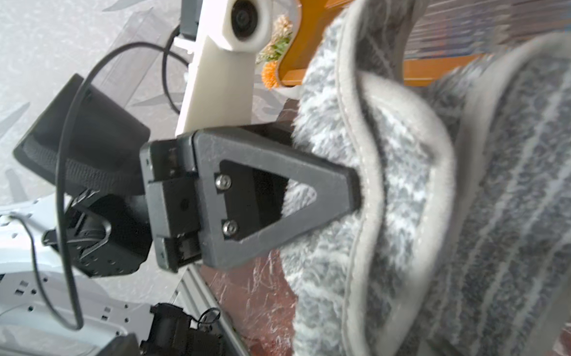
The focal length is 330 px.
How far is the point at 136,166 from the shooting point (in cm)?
22.0

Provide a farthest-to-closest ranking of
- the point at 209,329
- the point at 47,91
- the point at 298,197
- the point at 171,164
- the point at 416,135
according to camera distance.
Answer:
the point at 47,91 > the point at 209,329 > the point at 171,164 > the point at 298,197 > the point at 416,135

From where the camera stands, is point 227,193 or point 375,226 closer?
point 375,226

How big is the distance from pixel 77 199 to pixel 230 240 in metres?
0.15

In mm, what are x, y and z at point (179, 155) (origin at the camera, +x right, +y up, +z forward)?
(-55, 11, 167)

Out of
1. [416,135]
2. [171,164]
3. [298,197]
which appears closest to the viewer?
[416,135]

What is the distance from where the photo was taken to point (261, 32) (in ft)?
0.58

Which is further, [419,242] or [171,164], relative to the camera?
[171,164]

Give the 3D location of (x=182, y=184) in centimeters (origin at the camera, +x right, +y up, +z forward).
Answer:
(-5.1, -0.2, 16.2)

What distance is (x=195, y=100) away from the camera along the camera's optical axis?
17.9 centimetres

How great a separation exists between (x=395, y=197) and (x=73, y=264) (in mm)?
266

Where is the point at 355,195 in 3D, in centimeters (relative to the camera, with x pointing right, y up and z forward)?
(2.6, -0.6, 12.4)

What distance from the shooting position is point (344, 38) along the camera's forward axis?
0.11m

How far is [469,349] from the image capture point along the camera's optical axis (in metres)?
0.13

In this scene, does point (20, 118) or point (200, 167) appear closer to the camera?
point (200, 167)

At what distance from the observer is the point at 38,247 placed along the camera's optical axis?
0.27 meters

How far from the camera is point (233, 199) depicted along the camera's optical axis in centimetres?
15.8

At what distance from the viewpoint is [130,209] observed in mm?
253

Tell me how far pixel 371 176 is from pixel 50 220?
0.918 feet

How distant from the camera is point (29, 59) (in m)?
0.64

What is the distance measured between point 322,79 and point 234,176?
0.207 ft

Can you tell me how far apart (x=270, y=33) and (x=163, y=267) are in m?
0.13

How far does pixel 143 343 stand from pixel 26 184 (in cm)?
44.4
